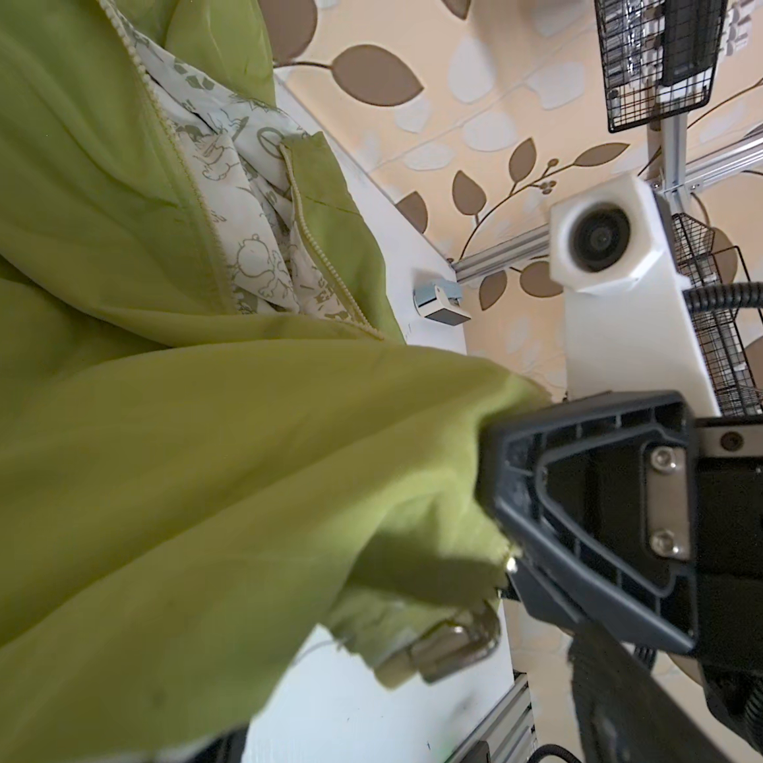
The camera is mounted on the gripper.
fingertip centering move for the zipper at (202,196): left: 132 mm; up: 68 mm
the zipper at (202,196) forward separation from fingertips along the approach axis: 243 mm
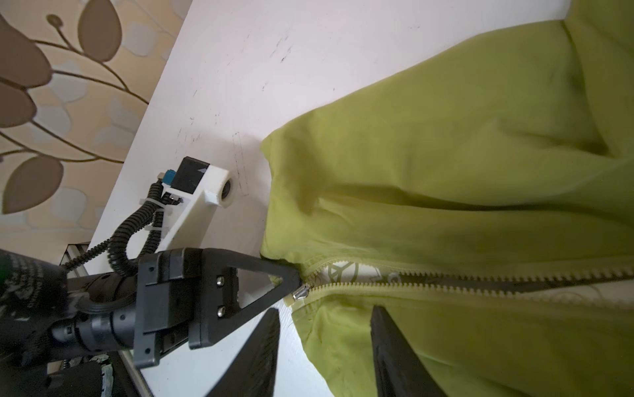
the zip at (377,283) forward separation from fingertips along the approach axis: 60 mm
